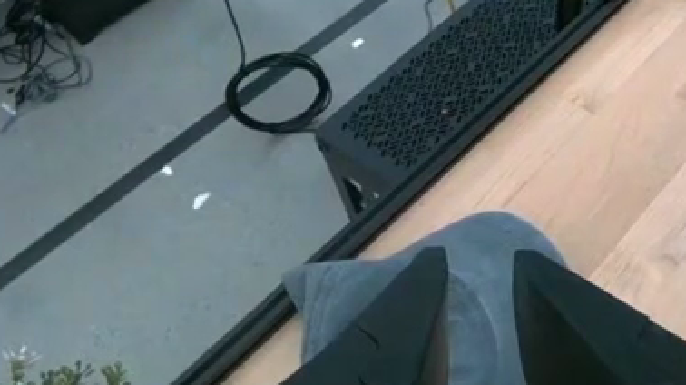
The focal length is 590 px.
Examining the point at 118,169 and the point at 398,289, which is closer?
the point at 398,289

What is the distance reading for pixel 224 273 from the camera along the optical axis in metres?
1.655

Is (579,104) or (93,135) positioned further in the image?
(93,135)

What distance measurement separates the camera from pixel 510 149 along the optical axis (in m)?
0.543

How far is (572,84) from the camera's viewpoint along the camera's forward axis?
57.1cm

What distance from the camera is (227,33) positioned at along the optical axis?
228.9 centimetres

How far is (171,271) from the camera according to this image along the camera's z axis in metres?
1.703

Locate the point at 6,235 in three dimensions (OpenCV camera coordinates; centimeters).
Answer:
(-101.9, 12.7, 193.7)

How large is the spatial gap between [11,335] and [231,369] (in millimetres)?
1479

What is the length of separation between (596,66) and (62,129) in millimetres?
2012

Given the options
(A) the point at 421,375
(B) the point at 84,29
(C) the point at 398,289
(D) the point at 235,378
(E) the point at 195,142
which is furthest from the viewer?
(B) the point at 84,29

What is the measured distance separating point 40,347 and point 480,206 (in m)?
1.513

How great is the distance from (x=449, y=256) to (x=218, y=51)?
76.19 inches

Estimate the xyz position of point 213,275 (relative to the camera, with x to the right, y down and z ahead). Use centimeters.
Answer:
(-34.4, 22.2, 166.0)

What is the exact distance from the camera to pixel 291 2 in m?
2.313

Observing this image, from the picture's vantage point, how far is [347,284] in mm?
444

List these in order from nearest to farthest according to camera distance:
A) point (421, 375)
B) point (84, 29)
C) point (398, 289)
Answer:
point (421, 375) < point (398, 289) < point (84, 29)

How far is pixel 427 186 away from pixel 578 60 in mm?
221

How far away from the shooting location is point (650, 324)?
6.9 cm

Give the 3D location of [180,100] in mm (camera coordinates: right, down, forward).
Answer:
(-557, -322, 2120)

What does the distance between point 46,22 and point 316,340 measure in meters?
2.596

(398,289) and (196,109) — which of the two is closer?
(398,289)

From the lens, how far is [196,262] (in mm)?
1698
